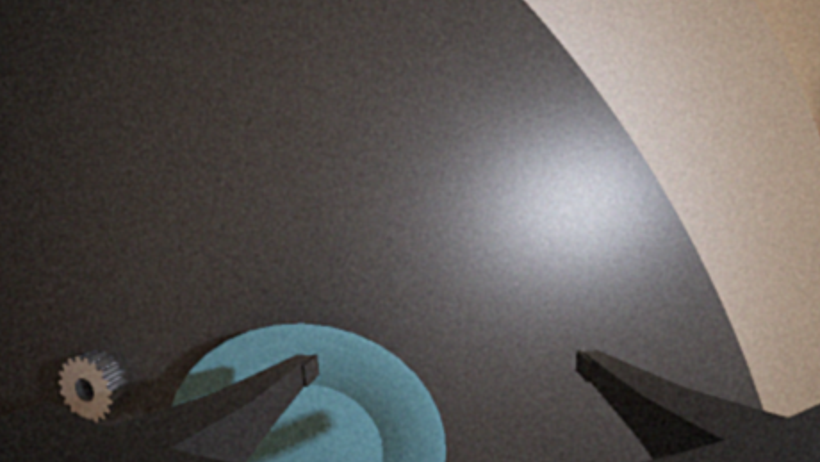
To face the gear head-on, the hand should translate 15.7cm to the left and 1.7cm down.
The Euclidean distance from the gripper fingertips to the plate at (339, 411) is 7.4cm.
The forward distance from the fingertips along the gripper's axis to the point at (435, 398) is 5.8cm.
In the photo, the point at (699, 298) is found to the right of the gripper.
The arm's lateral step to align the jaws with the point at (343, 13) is 6.2cm to the left.
